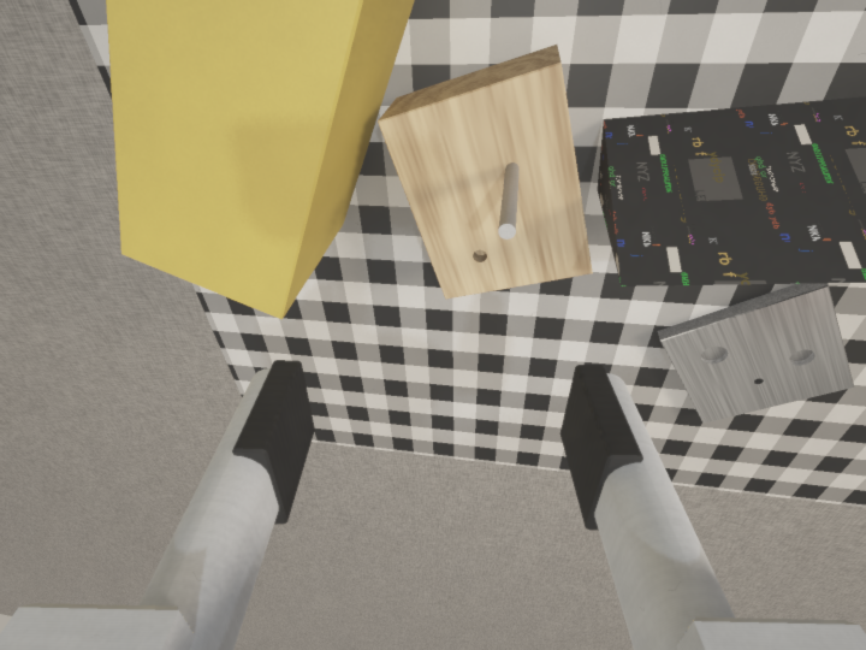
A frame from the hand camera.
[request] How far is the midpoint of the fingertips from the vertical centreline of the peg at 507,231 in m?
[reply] 0.03
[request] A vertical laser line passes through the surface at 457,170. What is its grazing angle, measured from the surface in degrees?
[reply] 90
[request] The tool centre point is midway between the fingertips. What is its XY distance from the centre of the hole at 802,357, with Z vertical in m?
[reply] 0.19
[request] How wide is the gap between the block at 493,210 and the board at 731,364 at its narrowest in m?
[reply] 0.07
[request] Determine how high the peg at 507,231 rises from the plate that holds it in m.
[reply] 0.05
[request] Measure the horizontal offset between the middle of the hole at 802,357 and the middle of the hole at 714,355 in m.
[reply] 0.04
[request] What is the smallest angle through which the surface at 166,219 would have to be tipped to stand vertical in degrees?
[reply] 90
